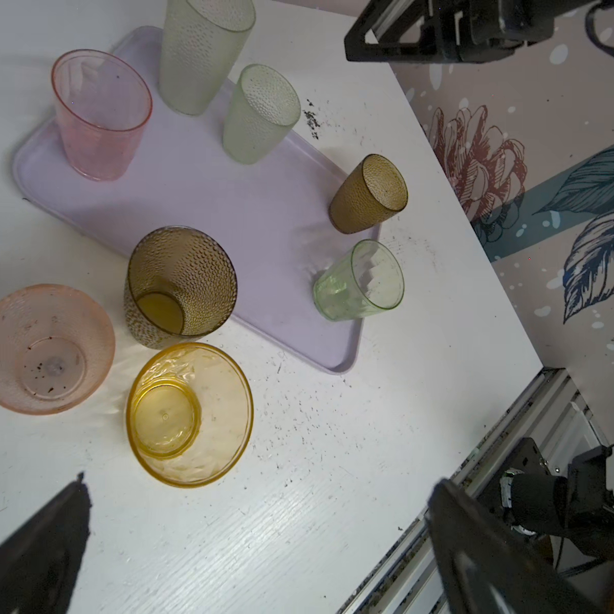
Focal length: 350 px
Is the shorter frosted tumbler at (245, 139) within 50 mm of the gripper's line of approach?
No.
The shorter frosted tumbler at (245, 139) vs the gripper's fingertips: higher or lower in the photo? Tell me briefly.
In the photo, the shorter frosted tumbler at (245, 139) appears higher than the gripper's fingertips.
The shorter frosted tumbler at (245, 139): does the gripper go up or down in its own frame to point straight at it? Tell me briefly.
You'd move up.
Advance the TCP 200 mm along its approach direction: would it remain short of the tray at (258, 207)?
Yes.
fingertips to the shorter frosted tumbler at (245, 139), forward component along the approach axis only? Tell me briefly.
Looks like 350 mm.
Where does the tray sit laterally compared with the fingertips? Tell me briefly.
Approximately 5 mm right.
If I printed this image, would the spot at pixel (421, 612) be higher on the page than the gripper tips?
No.
